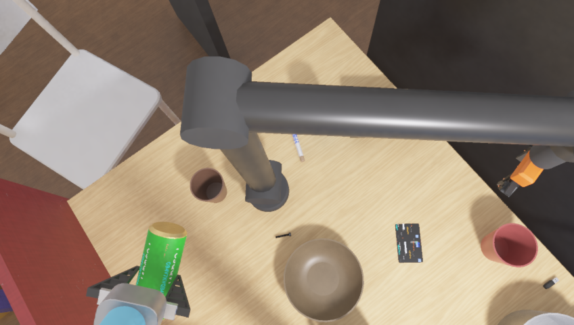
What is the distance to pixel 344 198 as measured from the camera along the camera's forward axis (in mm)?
913

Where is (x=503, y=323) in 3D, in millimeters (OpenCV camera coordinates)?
(442, 330, 802)

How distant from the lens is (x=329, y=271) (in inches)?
34.15

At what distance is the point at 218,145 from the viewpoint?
460 millimetres

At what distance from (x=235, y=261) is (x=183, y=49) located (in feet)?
4.751

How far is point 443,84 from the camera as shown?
117.4 centimetres

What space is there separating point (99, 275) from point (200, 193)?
0.277 meters

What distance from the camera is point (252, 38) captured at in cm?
200.9

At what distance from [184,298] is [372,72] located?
726mm

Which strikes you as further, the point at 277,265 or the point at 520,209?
the point at 520,209

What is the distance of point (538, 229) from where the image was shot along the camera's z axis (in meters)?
1.227

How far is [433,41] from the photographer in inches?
42.73

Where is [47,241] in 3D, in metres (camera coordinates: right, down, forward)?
(-0.465, 0.153, 0.761)

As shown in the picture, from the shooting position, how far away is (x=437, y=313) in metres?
0.835

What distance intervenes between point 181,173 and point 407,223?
54.6 centimetres

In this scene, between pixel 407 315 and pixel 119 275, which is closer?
pixel 119 275

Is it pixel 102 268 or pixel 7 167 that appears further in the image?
pixel 7 167
